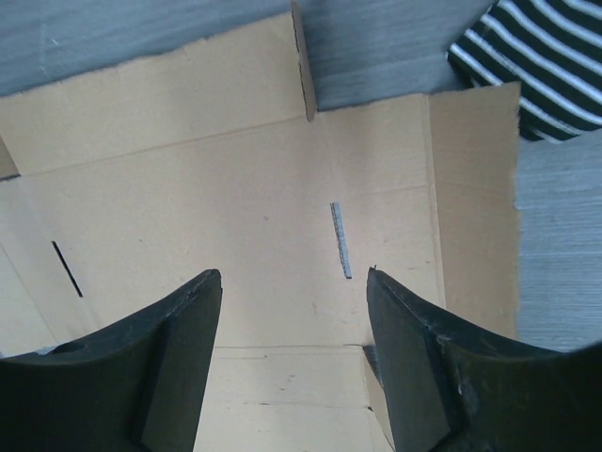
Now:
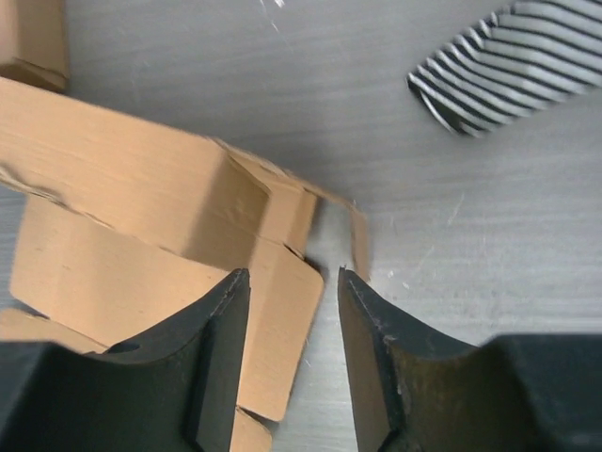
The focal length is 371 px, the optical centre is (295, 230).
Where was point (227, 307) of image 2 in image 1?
on the gripper
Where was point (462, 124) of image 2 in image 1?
[532, 128]
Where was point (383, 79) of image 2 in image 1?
[408, 49]
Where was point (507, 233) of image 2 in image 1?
[580, 266]
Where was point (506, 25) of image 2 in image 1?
out of view
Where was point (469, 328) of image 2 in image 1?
hidden
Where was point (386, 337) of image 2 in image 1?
on the gripper
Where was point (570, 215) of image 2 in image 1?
out of view
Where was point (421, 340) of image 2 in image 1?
on the gripper
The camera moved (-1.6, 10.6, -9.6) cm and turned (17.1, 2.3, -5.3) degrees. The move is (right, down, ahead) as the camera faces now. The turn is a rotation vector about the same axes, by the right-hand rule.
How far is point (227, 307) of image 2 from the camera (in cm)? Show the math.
In image 1: it moves with the camera, so can't triangulate
Depth by eye ≈ 10.2 cm
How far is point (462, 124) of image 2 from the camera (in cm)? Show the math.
In image 1: (532, 128)
Lens distortion: small
Without the rotation = (532, 128) rotated by (-17.1, -2.3, 5.3) degrees = (508, 262)
Disparity in y = 262 − 124 = 138 px
Pixels from centre = 262 − 230 = 32 px
Depth = (focal length × move down − pixels from centre × move ahead) / disparity = (371 × 10.6 − 32 × (-9.6)) / 138 = (3932.6 − (-307.2)) / 138 = 4239.8 / 138 = 30.7 cm
